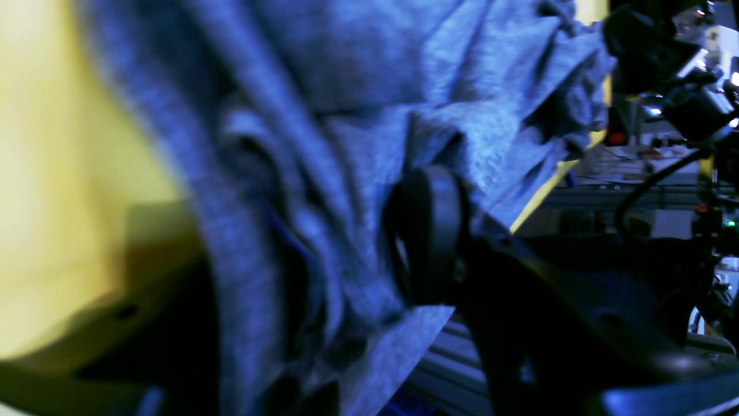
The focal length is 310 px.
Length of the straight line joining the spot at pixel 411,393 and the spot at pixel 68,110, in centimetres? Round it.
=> About 33 cm, straight-line.
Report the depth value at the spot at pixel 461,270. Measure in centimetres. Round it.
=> Around 9 cm.
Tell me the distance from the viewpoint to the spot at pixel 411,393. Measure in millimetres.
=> I'd estimate 310 mm.
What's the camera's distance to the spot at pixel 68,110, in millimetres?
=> 72 mm from the camera.
